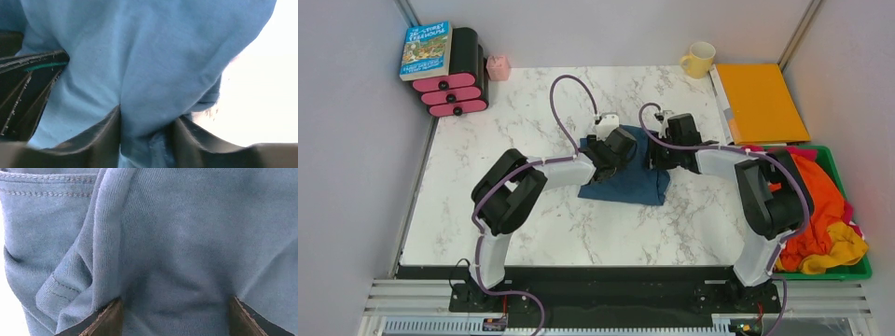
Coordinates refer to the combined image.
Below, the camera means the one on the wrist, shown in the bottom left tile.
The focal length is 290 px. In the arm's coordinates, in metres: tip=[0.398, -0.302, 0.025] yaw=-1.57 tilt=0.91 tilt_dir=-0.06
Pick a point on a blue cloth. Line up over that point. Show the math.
Blue cloth: at (246, 212)
Spot straight below the gripper: (174, 305)
Error right in the image ≈ 0.032 m
Error up in the image ≈ 0.045 m
Image right, in the arm's axes = (cos(yaw), sin(yaw)) = (cos(-1.57), sin(-1.57)) = (0.001, -1.000)
Image up, in the arm's axes = (-sin(yaw), cos(yaw)) = (1.000, 0.001)
Move = error right × image right + error up × image up = 0.032 × (0.001, -1.000) + 0.045 × (1.000, 0.001) = (0.045, -0.032) m
Target = tip + move = (0.398, -0.302) + (0.045, -0.032) = (0.443, -0.334) m
Distance to move = √(0.045² + (-0.032)²) = 0.055 m
Already lined up (within 0.02 m)? 0.055 ≥ 0.02, so no
